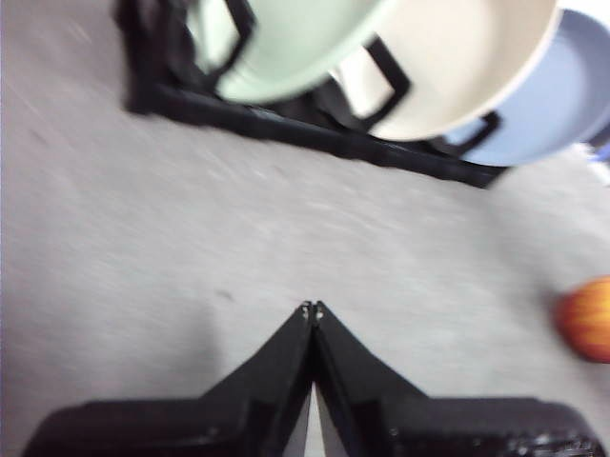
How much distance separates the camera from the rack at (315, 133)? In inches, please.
13.4in.
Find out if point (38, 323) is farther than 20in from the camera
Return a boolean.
False
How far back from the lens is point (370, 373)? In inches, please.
3.4in.
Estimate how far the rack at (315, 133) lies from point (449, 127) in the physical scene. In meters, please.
0.102m.
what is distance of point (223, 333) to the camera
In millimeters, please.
206mm.
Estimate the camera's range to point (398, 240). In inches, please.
13.2in.
